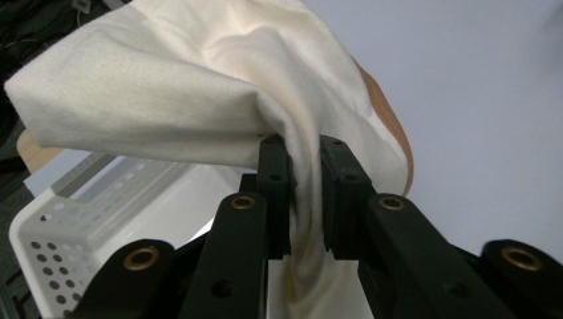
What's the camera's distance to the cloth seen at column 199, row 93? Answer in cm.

10.0

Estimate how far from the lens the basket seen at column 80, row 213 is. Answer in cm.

27.5

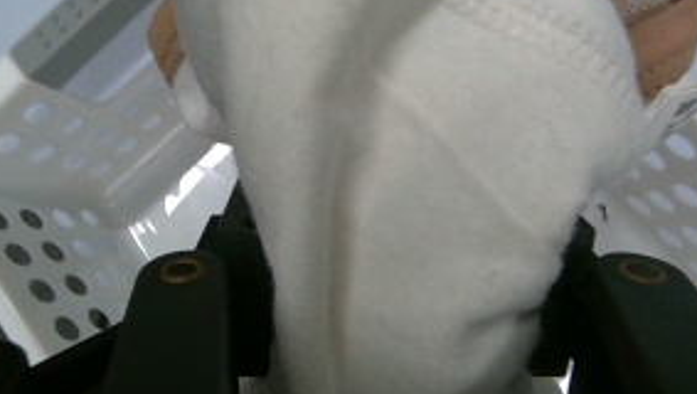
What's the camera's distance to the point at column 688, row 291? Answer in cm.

7.1

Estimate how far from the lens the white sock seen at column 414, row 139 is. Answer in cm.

6.5

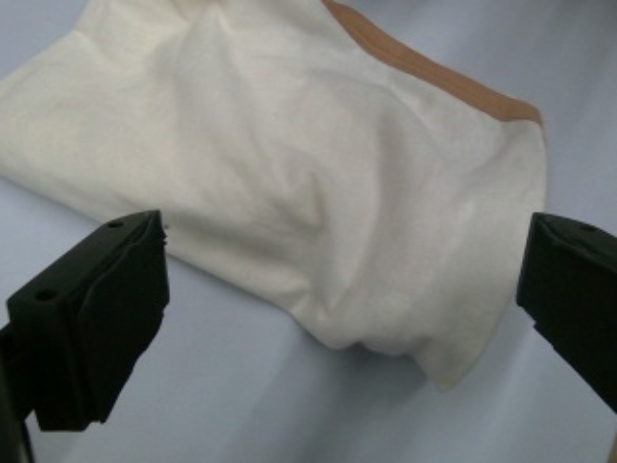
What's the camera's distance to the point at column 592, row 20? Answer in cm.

22.3

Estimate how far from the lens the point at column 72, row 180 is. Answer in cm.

16.3

